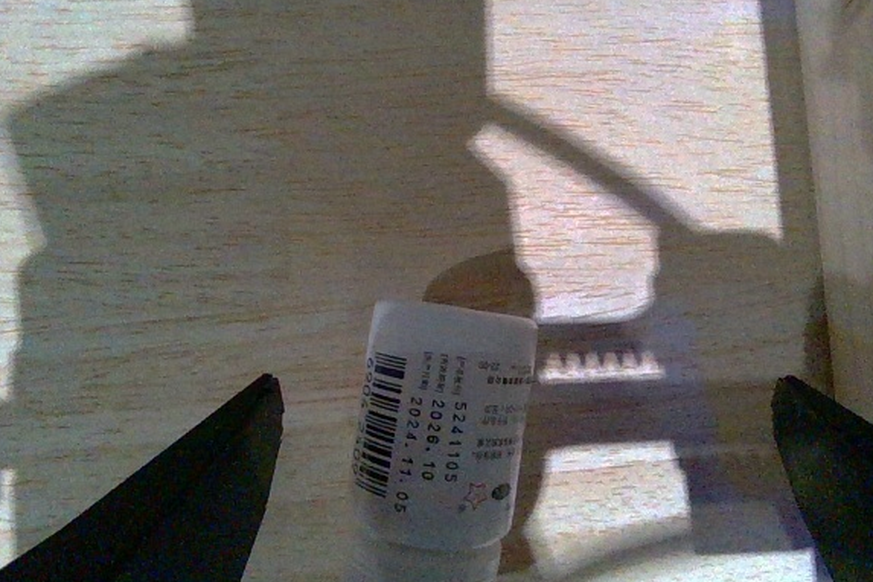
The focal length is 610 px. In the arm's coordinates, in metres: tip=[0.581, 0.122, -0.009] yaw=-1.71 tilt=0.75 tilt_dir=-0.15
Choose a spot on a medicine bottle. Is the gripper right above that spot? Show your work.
Medicine bottle: at (441, 424)
Spot straight below the gripper: (523, 399)
Offset right in the image ≈ -0.014 m
Offset up in the image ≈ -0.004 m
Image right, in the arm's axes = (cos(yaw), sin(yaw)) = (cos(-1.71), sin(-1.71)) = (-0.139, -0.990)
Image up, in the arm's axes = (-sin(yaw), cos(yaw)) = (0.990, -0.139)
Move = offset right * image right + offset up * image up = -0.014 * (-0.139, -0.990) + (-0.004) * (0.990, -0.139) = (-0.002, 0.014) m
New position = tip + move = (0.581, 0.122) + (-0.002, 0.014) = (0.579, 0.136) m
Distance to move = sqrt((-0.002)^2 + 0.014^2) = 0.014 m
Lined up (within 0.02 m)? 0.014 < 0.02, so yes
